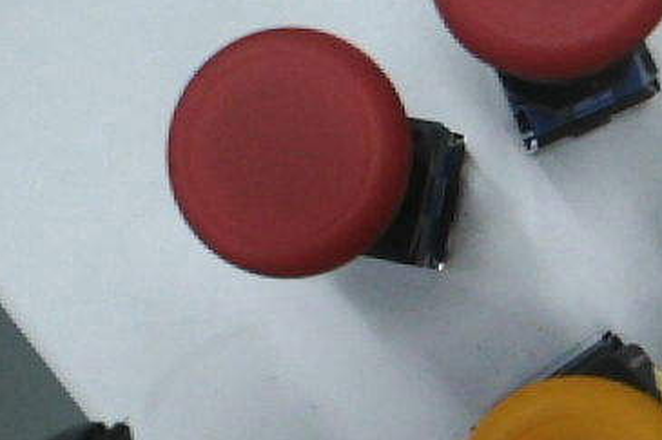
1. How broad is the red button near (291, 143)? [meters]
0.037 m
